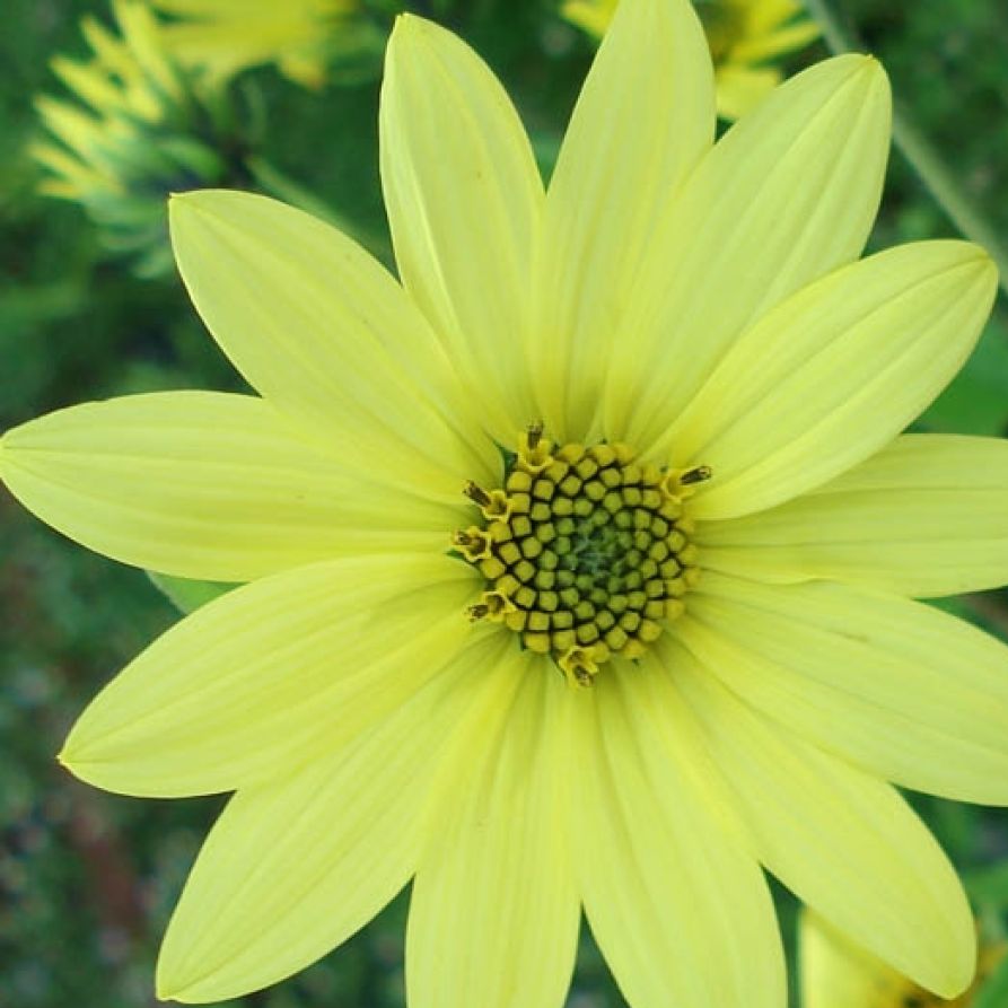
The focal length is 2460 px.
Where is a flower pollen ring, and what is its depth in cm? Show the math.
Pixel: (581, 550)
Edge pixels: (469, 562), (690, 534)
Apparent size = √((690 − 469)² + (562 − 534)²) = 223 px
Physical size ≈ 1.5 cm
Depth = focal length × physical size ÷ apparent size = 2460 × 1.5 ÷ 223 = 16.5 cm
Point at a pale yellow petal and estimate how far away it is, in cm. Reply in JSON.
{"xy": [492, 909], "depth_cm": 16.4}
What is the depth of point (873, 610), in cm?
16.3
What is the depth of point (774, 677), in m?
0.17
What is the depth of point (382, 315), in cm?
15.8
